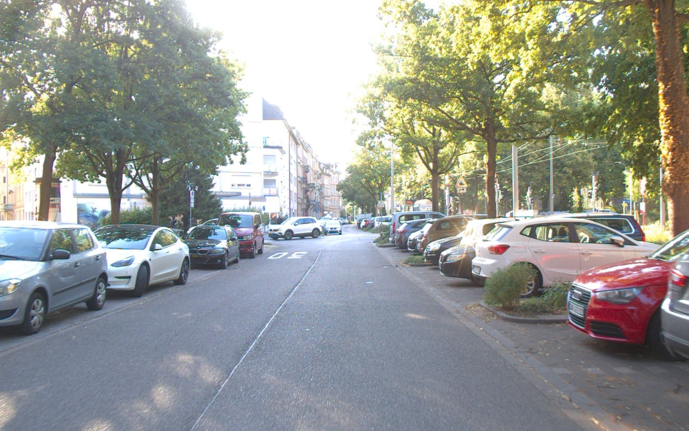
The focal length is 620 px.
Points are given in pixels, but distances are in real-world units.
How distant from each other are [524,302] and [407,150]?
90.5 ft

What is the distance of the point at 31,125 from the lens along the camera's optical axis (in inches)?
709

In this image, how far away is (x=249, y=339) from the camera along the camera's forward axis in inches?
310

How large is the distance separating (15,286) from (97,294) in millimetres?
2797

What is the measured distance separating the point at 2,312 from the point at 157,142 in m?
14.3

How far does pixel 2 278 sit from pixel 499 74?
16.8 meters

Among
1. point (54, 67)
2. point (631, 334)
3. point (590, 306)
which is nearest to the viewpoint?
point (631, 334)

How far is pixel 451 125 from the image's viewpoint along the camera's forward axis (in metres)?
23.5

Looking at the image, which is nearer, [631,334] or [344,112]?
[631,334]

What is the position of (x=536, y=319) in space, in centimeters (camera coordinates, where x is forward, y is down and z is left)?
(866, 140, -271)

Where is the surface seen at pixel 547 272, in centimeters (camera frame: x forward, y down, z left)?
(1141, 101, -378)

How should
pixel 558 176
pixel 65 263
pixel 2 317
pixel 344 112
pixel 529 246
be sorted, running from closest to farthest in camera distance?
pixel 2 317 → pixel 65 263 → pixel 529 246 → pixel 344 112 → pixel 558 176

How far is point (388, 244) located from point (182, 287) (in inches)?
761

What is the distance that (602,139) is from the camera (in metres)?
18.8

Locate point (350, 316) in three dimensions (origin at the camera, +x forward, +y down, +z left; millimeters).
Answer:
(9725, 1507, -105)

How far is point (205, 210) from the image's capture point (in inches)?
2120

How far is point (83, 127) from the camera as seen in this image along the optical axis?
769 inches

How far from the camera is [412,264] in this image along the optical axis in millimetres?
21474

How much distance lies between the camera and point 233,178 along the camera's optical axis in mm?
72875

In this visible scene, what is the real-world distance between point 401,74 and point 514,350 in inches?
540

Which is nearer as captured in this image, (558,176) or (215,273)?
(215,273)

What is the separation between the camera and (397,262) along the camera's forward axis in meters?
23.5
